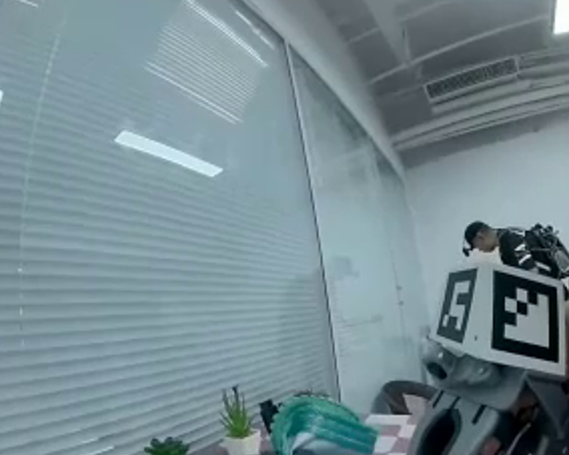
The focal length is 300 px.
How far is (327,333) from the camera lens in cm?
102.4

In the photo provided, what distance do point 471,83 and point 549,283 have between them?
3.136 m

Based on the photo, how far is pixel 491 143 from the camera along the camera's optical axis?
2886mm

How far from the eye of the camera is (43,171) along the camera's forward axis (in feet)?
1.422

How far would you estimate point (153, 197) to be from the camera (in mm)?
608

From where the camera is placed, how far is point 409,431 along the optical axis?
1.523ft

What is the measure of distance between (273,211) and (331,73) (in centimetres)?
135.4

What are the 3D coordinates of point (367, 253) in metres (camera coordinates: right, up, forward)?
(0.447, -0.132, 1.601)

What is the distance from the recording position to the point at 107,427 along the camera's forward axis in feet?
1.239

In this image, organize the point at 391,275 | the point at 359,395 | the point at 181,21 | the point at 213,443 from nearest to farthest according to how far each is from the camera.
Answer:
1. the point at 213,443
2. the point at 181,21
3. the point at 359,395
4. the point at 391,275

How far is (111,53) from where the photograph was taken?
0.611m

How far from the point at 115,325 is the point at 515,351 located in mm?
541

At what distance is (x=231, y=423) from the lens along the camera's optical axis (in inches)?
17.67

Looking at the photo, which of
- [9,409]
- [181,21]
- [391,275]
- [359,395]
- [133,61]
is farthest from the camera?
[391,275]

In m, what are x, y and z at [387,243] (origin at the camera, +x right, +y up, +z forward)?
(0.700, -0.095, 2.014)

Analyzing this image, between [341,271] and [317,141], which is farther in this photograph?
[317,141]

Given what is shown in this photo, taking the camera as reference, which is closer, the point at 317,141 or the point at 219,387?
the point at 219,387

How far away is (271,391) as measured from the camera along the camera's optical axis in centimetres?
71.1

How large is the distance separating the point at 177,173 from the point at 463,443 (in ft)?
2.284

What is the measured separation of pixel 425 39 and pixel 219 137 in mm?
2678

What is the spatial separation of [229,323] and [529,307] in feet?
2.033

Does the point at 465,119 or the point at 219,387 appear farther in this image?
the point at 465,119

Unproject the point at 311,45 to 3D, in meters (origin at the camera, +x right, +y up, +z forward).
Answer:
(0.156, 1.078, 1.722)
